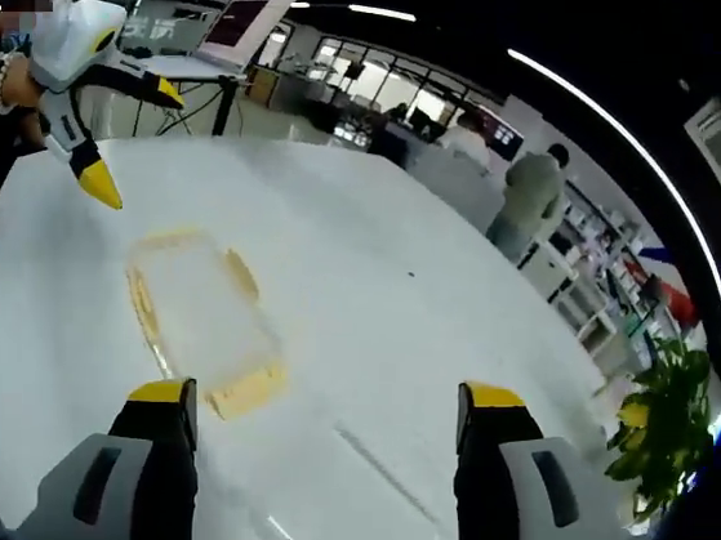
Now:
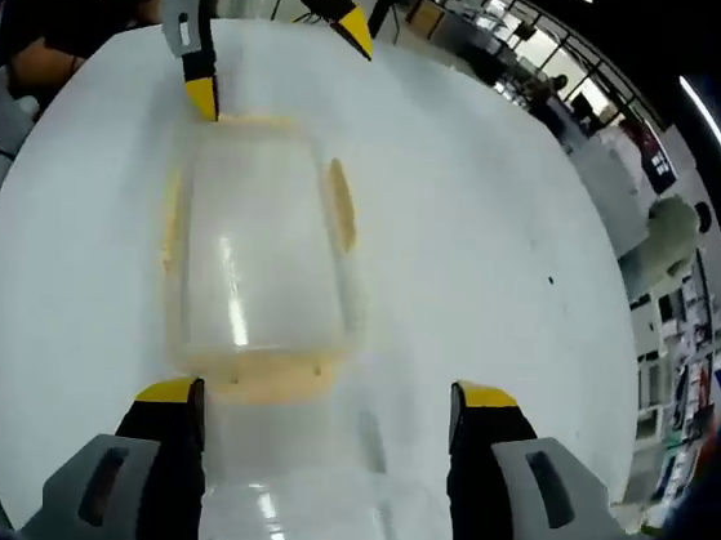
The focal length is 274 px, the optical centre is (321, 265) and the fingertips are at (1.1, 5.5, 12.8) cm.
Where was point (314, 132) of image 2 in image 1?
[207, 230]
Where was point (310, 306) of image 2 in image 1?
[247, 340]
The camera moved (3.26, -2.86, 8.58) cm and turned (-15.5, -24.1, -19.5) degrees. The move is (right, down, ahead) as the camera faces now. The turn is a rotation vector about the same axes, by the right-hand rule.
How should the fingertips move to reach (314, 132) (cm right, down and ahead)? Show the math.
Same point in image 1: (207, 230)
Lens distortion: too large to triangulate
Depth ≈ 21.3 cm
Right of the camera ≈ -0.6 cm
Down from the camera ≈ -11.3 cm
Offset = (right, down, depth) - fingertips = (-0.6, -11.3, 21.3) - (1.1, 5.5, 12.8) = (-1.7, -16.8, 8.5) cm
Is that point where the fingertips would close? no
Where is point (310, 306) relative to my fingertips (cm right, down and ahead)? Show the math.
Same point in image 1: (247, 340)
Lens distortion: too large to triangulate
Depth ≈ 15.3 cm
Right of the camera = (x - centre x) × depth / focal length = (310 - 321) × 15.3 / 274 = -0.6 cm
Down from the camera = (y - centre y) × depth / focal length = (306 - 265) × 15.3 / 274 = 2.3 cm
Offset = (right, down, depth) - fingertips = (-0.6, 2.3, 15.3) - (1.1, 5.5, 12.8) = (-1.7, -3.2, 2.5) cm
Is that point where the fingertips would close? no
